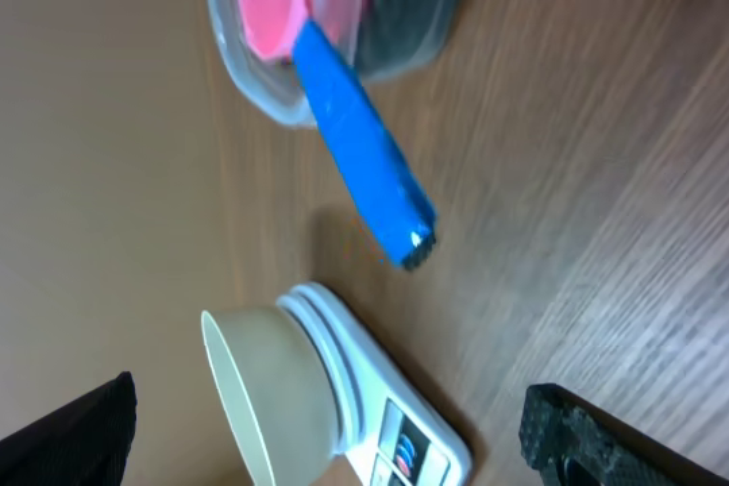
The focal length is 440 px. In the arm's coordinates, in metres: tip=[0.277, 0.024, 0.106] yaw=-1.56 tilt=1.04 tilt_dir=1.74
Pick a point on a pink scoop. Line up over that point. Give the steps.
Pink scoop: pixel (269, 42)
Spot straight below the gripper: (637, 253)
Offset right in the image ≈ -0.111 m
Offset up in the image ≈ 0.056 m
Image right, in the arm's axes = (cos(yaw), sin(yaw)) = (cos(-1.56), sin(-1.56)) = (0.011, -1.000)
Image up, in the arm's axes = (-sin(yaw), cos(yaw)) = (1.000, 0.011)
Move = offset right * image right + offset up * image up = -0.111 * (0.011, -1.000) + 0.056 * (1.000, 0.011) = (0.055, 0.112) m
Target = tip + move = (0.277, 0.024) + (0.055, 0.112) = (0.332, 0.136) m
Distance to move = sqrt(0.055^2 + 0.112^2) = 0.125 m
Lined up to begin with (within 0.02 m)? 0.125 >= 0.02, so no
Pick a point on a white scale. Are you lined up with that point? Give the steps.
White scale: pixel (404, 450)
Spot straight below the gripper: (637, 253)
Offset right in the image ≈ -0.073 m
Offset up in the image ≈ -0.193 m
Image right, in the arm's axes = (cos(yaw), sin(yaw)) = (cos(-1.56), sin(-1.56)) = (0.011, -1.000)
Image up, in the arm's axes = (-sin(yaw), cos(yaw)) = (1.000, 0.011)
Move = offset right * image right + offset up * image up = -0.073 * (0.011, -1.000) + (-0.193) * (1.000, 0.011) = (-0.194, 0.071) m
Target = tip + move = (0.277, 0.024) + (-0.194, 0.071) = (0.083, 0.095) m
Distance to move = sqrt((-0.194)^2 + 0.071^2) = 0.207 m
Lined up (within 0.02 m)? 0.207 >= 0.02, so no
